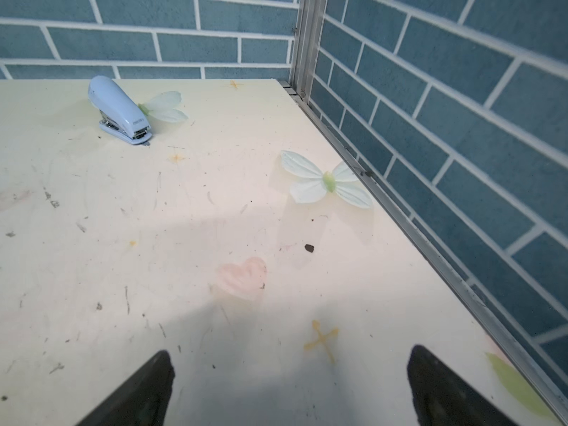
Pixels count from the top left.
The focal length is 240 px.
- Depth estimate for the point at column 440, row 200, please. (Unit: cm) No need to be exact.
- About 28 cm
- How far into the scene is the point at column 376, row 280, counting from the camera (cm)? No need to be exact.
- About 19 cm
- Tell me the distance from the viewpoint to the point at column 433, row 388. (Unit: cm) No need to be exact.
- About 7 cm
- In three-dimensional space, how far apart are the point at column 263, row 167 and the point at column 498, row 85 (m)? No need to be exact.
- About 0.22 m
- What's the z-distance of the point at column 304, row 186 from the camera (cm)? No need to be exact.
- About 25 cm
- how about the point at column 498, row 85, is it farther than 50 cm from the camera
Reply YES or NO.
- NO
